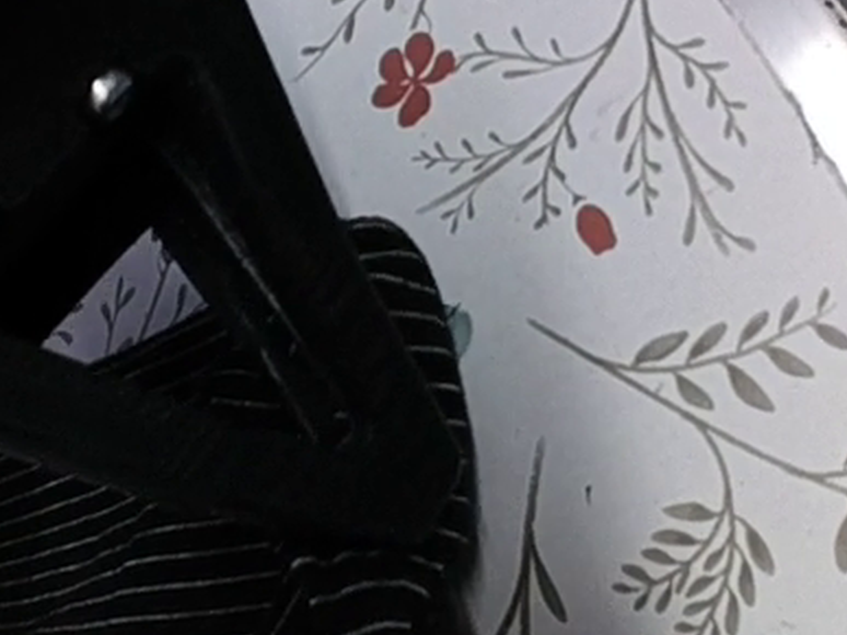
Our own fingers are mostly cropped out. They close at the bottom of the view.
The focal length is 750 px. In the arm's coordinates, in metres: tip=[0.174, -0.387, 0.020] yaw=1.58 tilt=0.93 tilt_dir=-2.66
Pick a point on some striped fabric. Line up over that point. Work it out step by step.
Striped fabric: pixel (66, 625)
Spot straight below the gripper: (381, 619)
Offset right in the picture ≈ -0.087 m
Offset up in the picture ≈ -0.014 m
Picture right, in the arm's axes = (cos(yaw), sin(yaw)) = (cos(1.58), sin(1.58)) = (-0.009, 1.000)
Picture up, in the arm's axes = (-sin(yaw), cos(yaw)) = (-1.000, -0.009)
Move = offset right × picture right + offset up × picture up = -0.087 × (-0.009, 1.000) + (-0.014) × (-1.000, -0.009) = (0.015, -0.087) m
New position = tip + move = (0.174, -0.387) + (0.015, -0.087) = (0.189, -0.474) m
Length of the move = √(0.015² + (-0.087)²) = 0.088 m
Lined up before the move (within 0.02 m)? 0.088 ≥ 0.02, so no
